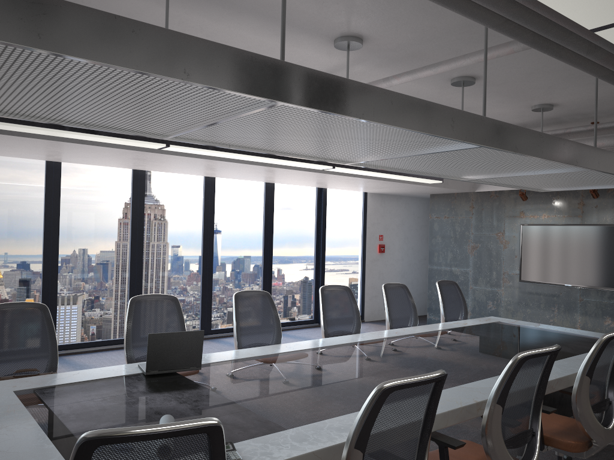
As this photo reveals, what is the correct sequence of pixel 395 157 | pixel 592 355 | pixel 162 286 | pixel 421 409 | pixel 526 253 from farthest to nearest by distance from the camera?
pixel 526 253, pixel 162 286, pixel 395 157, pixel 592 355, pixel 421 409

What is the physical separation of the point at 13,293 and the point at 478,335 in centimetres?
562

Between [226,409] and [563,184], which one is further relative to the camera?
[563,184]

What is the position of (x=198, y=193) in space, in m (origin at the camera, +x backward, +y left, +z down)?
(-8.32, 1.70, -0.57)

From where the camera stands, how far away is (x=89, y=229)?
731 cm

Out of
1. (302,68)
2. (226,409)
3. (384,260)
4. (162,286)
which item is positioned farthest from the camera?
(384,260)

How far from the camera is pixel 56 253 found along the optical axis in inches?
277

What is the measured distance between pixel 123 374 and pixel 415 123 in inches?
94.9

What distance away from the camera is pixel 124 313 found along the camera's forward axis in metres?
7.62

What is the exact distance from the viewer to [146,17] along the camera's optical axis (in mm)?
4156

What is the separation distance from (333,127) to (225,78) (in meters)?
0.96

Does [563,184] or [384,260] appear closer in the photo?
[563,184]

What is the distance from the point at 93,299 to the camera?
7353 millimetres

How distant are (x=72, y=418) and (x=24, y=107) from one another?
1.62 meters

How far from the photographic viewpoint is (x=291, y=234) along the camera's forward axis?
9.46 meters

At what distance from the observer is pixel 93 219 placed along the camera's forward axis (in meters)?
7.34

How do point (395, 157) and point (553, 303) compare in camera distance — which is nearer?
point (395, 157)

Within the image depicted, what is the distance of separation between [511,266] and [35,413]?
26.0 ft

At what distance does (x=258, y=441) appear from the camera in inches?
93.9

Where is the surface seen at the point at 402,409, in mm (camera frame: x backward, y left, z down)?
(-2170, -388, 735)

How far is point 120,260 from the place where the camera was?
298 inches

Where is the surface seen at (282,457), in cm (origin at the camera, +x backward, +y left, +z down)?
(-222, 10, 95)

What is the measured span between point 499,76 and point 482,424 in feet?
12.9
